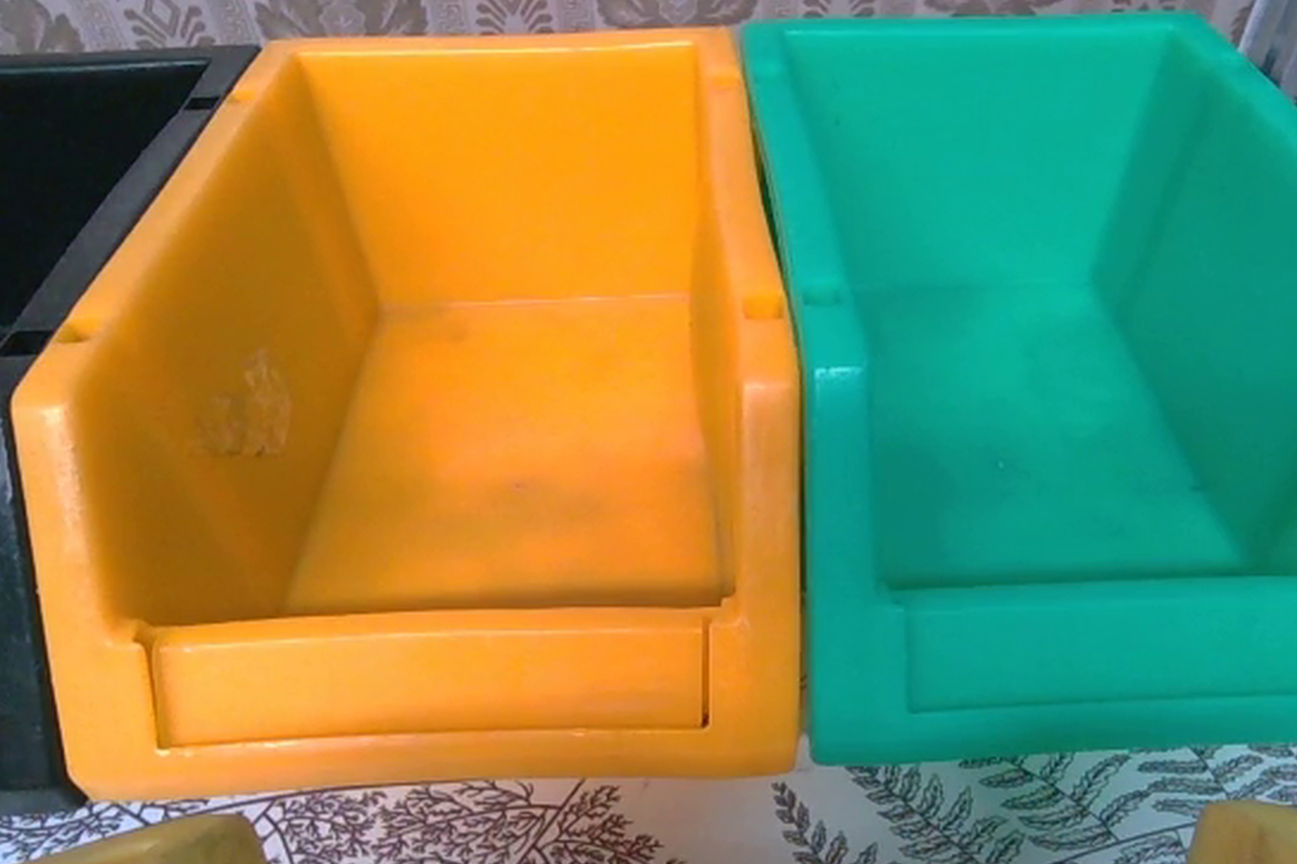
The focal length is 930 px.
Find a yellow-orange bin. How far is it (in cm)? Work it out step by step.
Position in the image: (427, 679)
Endpoints: (17, 427), (795, 397)
Size in pixels = √((795 − 17)² + (427 − 397)²) = 779 px
True size ≈ 12.1 cm
Distance = focal length × true size ÷ size in pixels = 930 × 12.1 ÷ 779 = 14.4 cm
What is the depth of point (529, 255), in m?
0.274
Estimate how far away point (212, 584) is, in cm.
17.8
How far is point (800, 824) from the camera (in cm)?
17.7
